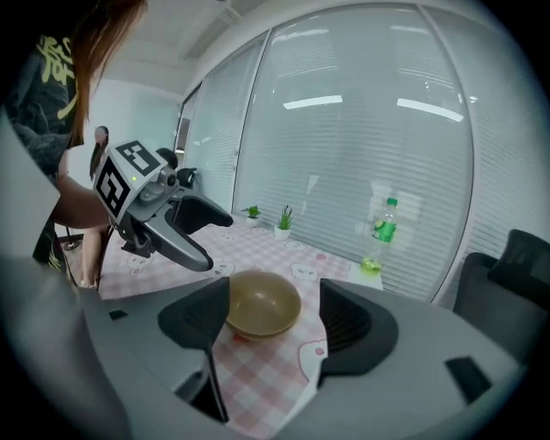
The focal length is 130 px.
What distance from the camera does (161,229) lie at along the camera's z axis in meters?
0.117

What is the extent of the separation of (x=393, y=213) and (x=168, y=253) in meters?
0.495

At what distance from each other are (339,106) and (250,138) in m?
0.500

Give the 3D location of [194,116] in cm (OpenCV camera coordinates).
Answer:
(-96.9, -119.8, 116.9)

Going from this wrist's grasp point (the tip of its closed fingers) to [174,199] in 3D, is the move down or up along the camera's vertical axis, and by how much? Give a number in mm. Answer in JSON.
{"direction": "up", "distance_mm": 79}

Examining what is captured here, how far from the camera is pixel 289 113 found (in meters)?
0.533

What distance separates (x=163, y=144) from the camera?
1.609 m

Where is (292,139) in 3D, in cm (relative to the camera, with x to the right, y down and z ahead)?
(7.9, -35.5, 54.5)

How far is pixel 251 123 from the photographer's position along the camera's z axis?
67.3 centimetres

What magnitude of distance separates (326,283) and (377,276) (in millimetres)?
428

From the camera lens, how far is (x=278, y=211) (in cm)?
63.0

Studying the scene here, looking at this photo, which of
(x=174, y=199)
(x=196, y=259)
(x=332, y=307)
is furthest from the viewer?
(x=174, y=199)

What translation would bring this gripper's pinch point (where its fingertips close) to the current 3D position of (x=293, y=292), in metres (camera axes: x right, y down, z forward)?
(0.036, 0.071, 0.085)

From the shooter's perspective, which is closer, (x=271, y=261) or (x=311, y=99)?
(x=271, y=261)

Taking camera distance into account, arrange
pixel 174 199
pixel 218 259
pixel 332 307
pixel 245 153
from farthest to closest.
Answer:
1. pixel 245 153
2. pixel 218 259
3. pixel 174 199
4. pixel 332 307

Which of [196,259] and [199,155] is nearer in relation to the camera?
[196,259]

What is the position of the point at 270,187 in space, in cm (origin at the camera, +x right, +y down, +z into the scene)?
(-2.7, -14.5, 64.4)

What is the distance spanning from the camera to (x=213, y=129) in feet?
2.989

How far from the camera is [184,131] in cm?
173.1

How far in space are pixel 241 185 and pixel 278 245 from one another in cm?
46.6

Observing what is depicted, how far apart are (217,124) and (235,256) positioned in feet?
3.516

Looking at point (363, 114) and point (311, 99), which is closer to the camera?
point (363, 114)

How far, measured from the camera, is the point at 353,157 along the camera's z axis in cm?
41.4

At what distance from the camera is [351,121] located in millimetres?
389

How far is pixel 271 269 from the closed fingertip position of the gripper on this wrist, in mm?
235

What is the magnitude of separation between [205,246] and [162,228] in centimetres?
28.0

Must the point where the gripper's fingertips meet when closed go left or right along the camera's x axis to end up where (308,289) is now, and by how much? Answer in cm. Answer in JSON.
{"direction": "right", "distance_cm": 8.4}
